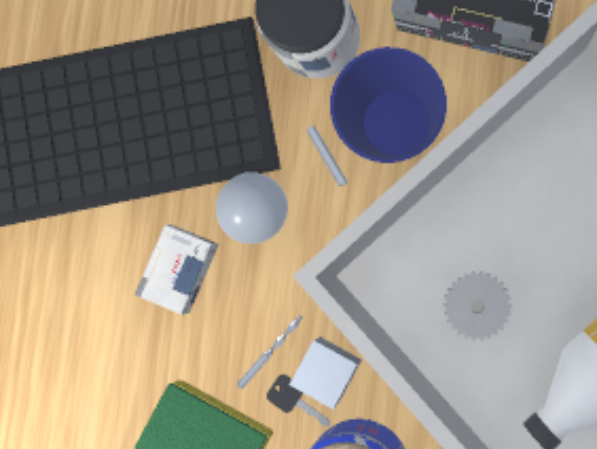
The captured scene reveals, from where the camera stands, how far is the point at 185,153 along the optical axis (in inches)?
32.89

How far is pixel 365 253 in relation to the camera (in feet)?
2.686

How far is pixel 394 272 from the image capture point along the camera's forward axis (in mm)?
814

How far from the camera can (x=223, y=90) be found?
82.9 centimetres

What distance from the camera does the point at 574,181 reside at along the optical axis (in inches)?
31.21

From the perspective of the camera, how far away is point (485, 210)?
31.64 inches

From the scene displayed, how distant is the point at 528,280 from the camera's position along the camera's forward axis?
31.33 inches

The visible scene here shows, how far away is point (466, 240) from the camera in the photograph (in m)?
0.805

